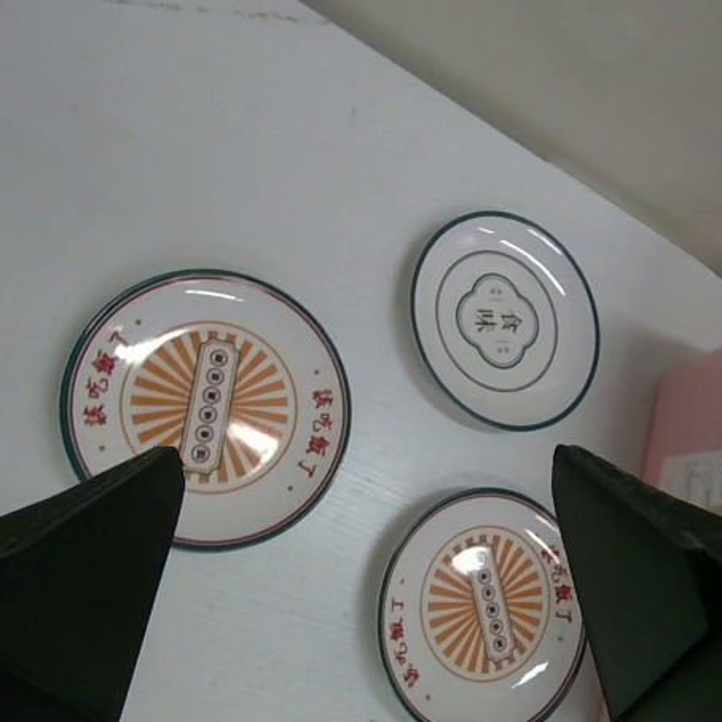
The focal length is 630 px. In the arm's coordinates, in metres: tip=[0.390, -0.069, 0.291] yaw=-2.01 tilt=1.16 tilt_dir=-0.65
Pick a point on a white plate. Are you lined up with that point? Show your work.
White plate: at (504, 317)
Where the gripper would land if lowered straight down: (197, 507)
Error right in the picture ≈ 0.232 m
Error up in the picture ≈ 0.153 m
Picture right, in the arm's axes = (cos(yaw), sin(yaw)) = (cos(-2.01), sin(-2.01)) = (-0.425, -0.905)
Picture up, in the arm's axes = (-sin(yaw), cos(yaw)) = (0.905, -0.425)
Move = error right × picture right + error up × picture up = 0.232 × (-0.425, -0.905) + 0.153 × (0.905, -0.425) = (0.040, -0.275) m
New position = tip + move = (0.390, -0.069) + (0.040, -0.275) = (0.430, -0.344) m
Length of the move = √(0.040² + (-0.275)²) = 0.278 m
Lined up (within 0.02 m)? 0.278 ≥ 0.02, so no
